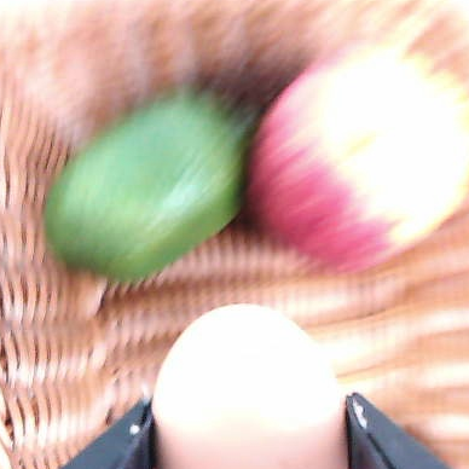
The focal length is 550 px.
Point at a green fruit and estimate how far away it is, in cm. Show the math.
Location: (146, 198)
Edges: (112, 126), (192, 247)
Apparent size = sqrt((192 - 112)^2 + (247 - 126)^2) = 145 px
Actual size ≈ 5.1 cm
Distance from the camera = focal length * actual size / apparent size = 550 * 5.1 / 145 = 19.3 cm
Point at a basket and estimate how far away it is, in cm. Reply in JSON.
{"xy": [11, 391], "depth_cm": 18.1}
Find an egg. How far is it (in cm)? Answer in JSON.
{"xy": [248, 430], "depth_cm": 10.7}
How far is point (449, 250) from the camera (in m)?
0.216
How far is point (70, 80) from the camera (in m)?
0.214
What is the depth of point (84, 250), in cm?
19.1
